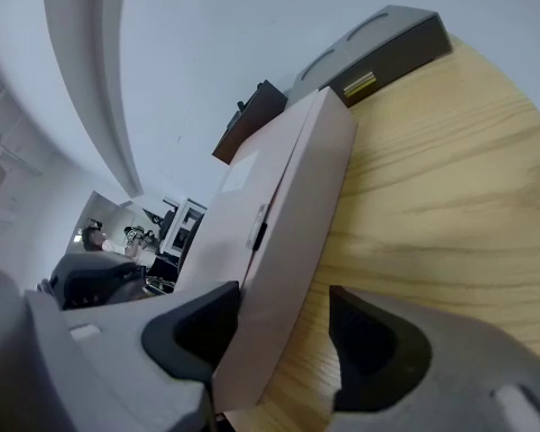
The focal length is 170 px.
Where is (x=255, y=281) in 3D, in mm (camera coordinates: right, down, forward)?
(-10, 43, 109)

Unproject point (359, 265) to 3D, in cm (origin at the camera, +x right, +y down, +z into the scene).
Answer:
(6.0, 3.4, 10.4)

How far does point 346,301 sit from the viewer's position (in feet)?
0.229

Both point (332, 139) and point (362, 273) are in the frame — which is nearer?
point (362, 273)

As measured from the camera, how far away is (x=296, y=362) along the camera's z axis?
0.352 feet

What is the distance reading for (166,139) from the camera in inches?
29.99

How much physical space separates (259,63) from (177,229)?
165.9 cm

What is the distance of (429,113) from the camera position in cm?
8.8

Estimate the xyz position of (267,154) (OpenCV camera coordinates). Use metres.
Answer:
(-0.003, -0.053, 0.140)

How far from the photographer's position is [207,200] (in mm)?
1490

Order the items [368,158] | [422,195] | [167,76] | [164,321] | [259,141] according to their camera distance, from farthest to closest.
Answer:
[167,76] → [259,141] → [368,158] → [422,195] → [164,321]

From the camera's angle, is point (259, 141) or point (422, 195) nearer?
point (422, 195)

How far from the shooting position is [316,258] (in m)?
0.127

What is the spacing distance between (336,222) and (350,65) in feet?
0.570

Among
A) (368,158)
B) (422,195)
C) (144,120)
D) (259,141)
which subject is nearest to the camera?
(422,195)

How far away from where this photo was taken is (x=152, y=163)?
1.127 metres

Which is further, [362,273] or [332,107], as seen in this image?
[332,107]

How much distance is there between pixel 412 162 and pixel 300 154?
83 mm

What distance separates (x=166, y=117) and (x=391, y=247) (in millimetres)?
844

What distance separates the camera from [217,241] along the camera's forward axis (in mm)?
147

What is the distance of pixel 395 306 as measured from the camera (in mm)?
53

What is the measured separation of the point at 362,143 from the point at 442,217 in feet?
0.340

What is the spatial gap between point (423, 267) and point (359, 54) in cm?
21.5
